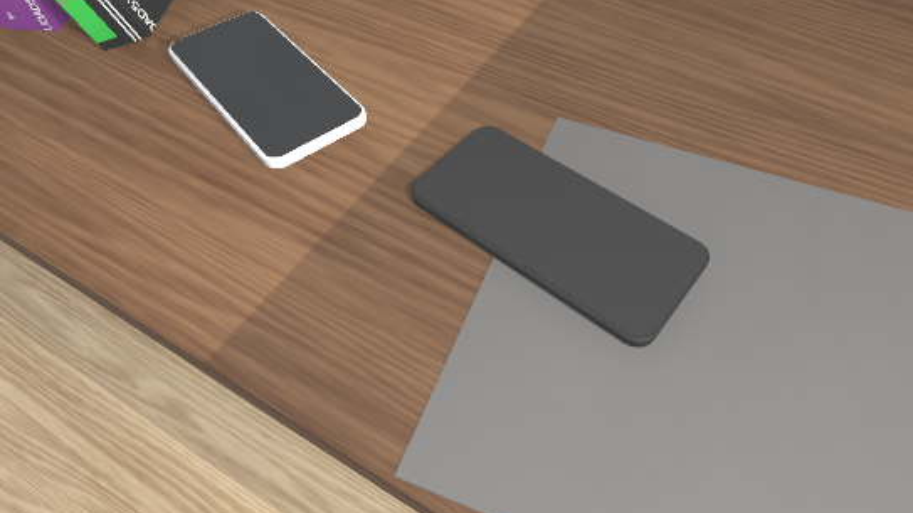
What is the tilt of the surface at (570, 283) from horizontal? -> 1 deg
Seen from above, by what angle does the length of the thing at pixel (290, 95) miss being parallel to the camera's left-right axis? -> 51 deg
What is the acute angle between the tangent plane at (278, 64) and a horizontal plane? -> 0 deg
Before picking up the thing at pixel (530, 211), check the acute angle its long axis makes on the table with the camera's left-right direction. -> 40 deg
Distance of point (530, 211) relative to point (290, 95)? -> 17.0 centimetres
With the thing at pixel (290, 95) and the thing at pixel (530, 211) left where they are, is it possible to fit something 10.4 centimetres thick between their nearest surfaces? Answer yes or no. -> no
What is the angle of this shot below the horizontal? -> 55 deg
